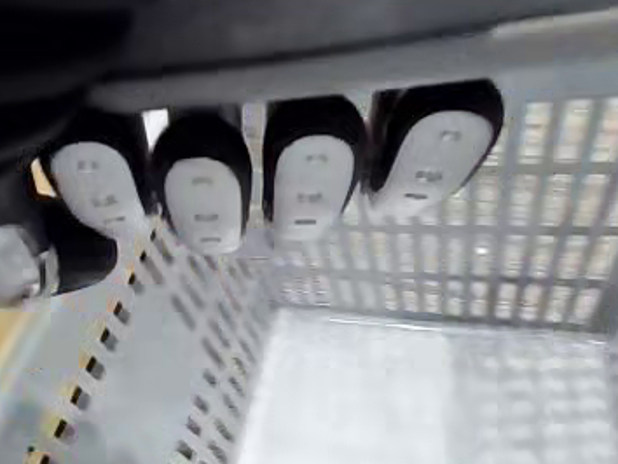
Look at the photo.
### which is deeper the surface at (569, 47) or the empty basket near (428, 438)
Given the surface at (569, 47) and the empty basket near (428, 438), the farther one from the lens is the empty basket near (428, 438).

### Please tell me the depth of the surface at (545, 217) as seen from the camera. Give it in cm.
The surface at (545, 217) lies at roughly 28.0 centimetres from the camera.

### Judging by depth only, is the surface at (75, 334) nearer to the viewer than the surface at (226, 187)? Write 1 for yes and 0 for no.
0

### Depth to the surface at (521, 327), please. Give it in cm.
Relative to the camera, the surface at (521, 327) sits at a depth of 35.0 centimetres.

### distance from the empty basket near (428, 438) to the surface at (178, 416)? Give it in cm.
In the real scene, the empty basket near (428, 438) and the surface at (178, 416) are separated by 14.8 centimetres, point to point.

### How much distance separates the camera from the surface at (178, 416)? Give it in cm.
From the lens, the surface at (178, 416) is about 27.1 centimetres away.

### Straight-line distance, the surface at (75, 334) to the surface at (569, 47)? Give it in cm.
Between the surface at (75, 334) and the surface at (569, 47), the distance is 19.0 centimetres.

